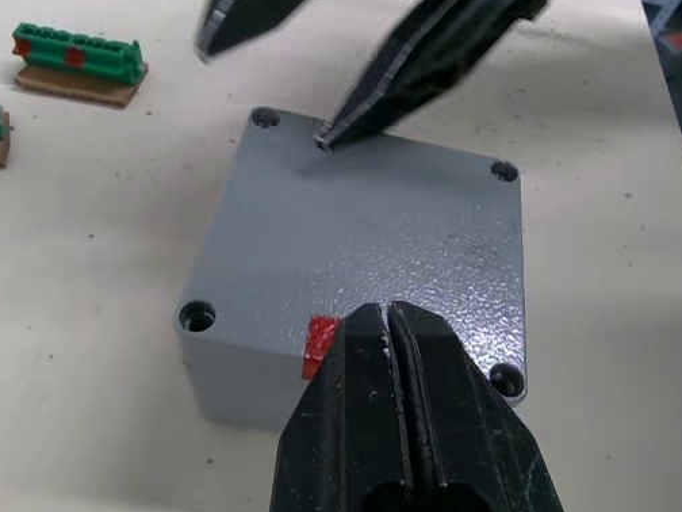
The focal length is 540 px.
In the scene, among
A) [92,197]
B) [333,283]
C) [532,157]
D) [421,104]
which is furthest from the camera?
[532,157]

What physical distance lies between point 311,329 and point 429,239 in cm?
3.9

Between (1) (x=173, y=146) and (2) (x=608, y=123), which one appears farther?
(2) (x=608, y=123)

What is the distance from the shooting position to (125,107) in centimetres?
21.8

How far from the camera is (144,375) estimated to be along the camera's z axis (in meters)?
0.16

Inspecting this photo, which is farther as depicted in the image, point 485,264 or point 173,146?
point 173,146

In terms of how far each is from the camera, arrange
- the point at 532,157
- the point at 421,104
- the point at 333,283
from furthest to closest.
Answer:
1. the point at 532,157
2. the point at 421,104
3. the point at 333,283

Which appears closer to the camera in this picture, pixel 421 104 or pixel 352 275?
pixel 352 275

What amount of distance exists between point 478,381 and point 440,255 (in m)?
0.06

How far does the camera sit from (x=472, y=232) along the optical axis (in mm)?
134

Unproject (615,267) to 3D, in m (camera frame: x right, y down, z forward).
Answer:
(0.109, 0.005, 0.210)

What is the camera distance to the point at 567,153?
24.4 cm

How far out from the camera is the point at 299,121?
0.14 meters

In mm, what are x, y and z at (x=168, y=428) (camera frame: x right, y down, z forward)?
(-49, 49, 148)

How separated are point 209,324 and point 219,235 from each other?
21 mm

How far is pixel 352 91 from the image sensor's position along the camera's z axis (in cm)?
14.3

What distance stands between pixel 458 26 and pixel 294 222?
69mm

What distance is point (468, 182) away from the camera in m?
0.14

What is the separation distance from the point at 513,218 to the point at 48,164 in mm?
166

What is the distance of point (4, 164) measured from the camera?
19.1 centimetres

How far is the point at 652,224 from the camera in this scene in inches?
8.94

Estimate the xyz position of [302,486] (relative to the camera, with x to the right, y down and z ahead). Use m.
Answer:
(-0.004, 0.026, 0.058)

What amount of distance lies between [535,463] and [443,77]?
0.11 metres
